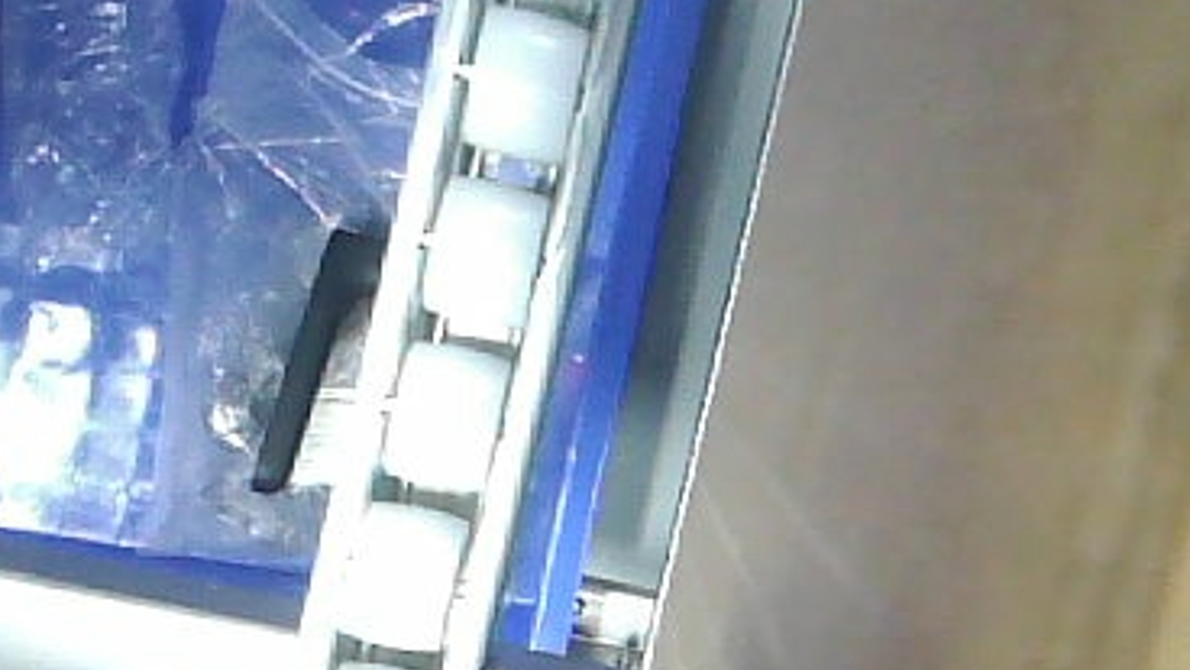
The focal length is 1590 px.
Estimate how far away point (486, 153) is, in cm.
35.3
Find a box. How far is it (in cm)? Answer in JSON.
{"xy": [974, 406], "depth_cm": 7.6}
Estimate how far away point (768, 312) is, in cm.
15.1
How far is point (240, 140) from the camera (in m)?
0.842
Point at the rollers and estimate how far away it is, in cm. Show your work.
Pixel: (464, 244)
Endpoints: (462, 339), (497, 191)
Apparent size = sqrt((497 - 462)**2 + (339 - 191)**2) = 152 px
Real size ~ 3.3 cm
Depth = focal length * real size / apparent size = 1590 * 3.3 / 152 = 34.5 cm
